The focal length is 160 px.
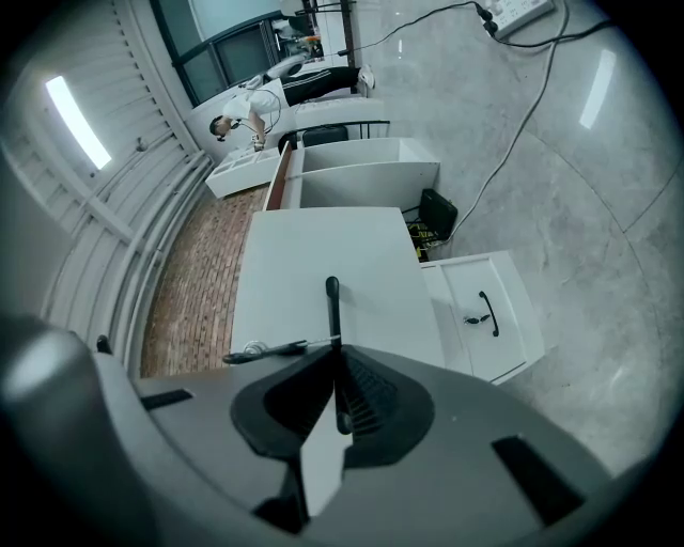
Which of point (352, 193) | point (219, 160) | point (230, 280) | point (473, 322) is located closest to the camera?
point (473, 322)

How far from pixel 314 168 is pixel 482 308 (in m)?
1.013

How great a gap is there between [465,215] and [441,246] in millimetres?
237

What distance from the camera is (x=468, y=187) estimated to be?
0.471m

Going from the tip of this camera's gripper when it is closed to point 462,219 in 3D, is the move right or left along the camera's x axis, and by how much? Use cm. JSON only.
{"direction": "right", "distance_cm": 49.8}

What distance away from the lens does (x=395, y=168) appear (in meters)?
0.623

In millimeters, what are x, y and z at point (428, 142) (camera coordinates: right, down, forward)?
(434, -630, 622)

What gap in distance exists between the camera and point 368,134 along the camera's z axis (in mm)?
1077

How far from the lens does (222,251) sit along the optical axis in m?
1.186

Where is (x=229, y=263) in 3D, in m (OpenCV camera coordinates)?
(-0.879, -0.042, 1.118)

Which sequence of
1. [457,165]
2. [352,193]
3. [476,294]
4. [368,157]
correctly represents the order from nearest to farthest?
[476,294]
[457,165]
[352,193]
[368,157]

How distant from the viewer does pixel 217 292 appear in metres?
1.007

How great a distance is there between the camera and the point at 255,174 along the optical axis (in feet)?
4.534

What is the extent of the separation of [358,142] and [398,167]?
328mm

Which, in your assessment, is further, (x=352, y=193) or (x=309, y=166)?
(x=309, y=166)

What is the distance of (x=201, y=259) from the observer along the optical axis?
1.183 m

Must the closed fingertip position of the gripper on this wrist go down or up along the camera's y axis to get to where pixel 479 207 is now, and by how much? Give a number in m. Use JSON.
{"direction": "up", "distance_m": 0.269}

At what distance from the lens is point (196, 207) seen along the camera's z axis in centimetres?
164.5

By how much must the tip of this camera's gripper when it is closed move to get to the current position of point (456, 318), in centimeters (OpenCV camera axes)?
(26.7, 6.0, 20.0)

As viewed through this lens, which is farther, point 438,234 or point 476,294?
point 438,234

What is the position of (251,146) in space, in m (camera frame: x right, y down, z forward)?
(-1.127, -1.542, 1.589)

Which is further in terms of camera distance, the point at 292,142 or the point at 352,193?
the point at 292,142

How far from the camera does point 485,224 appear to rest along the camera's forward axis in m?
0.435

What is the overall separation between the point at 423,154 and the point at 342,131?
742mm

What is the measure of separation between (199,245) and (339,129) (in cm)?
164.1

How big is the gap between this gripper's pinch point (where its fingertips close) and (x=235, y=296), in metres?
1.136

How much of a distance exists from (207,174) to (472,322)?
11.139ft
